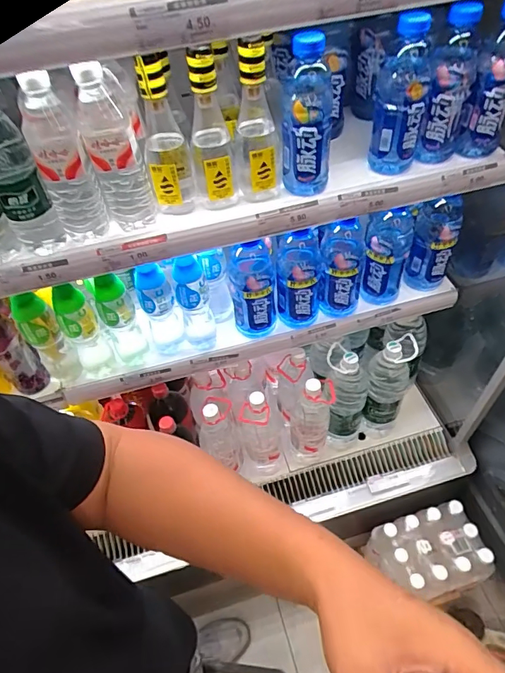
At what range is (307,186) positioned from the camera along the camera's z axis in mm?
687

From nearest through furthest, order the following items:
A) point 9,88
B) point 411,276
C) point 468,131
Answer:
1. point 9,88
2. point 468,131
3. point 411,276

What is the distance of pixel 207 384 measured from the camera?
99.8 cm

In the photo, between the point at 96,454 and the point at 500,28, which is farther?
the point at 500,28

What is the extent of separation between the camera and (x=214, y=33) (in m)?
0.47

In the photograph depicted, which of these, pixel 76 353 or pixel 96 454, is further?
pixel 76 353

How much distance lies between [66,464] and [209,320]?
562mm

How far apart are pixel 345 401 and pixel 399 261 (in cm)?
38.0

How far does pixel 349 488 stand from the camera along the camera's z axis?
111.6 centimetres

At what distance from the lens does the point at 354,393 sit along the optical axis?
1.07 m

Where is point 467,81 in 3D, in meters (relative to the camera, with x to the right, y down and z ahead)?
(0.309, -0.367, 0.633)

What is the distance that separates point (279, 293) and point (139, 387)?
348 millimetres

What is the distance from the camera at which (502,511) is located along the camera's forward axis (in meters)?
1.12

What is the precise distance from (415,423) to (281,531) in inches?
39.00

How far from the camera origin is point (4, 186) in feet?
1.87

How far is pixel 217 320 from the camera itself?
971 mm

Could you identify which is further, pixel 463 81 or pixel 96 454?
pixel 463 81

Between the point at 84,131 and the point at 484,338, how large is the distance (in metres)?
1.13

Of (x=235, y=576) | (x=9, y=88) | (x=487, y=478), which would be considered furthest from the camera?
(x=487, y=478)

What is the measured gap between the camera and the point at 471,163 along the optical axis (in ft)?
2.39

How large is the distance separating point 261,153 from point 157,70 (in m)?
0.17

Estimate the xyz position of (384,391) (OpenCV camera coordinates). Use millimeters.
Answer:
(316, 133, 1055)

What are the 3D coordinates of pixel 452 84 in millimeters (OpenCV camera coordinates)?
(288, -362, 633)
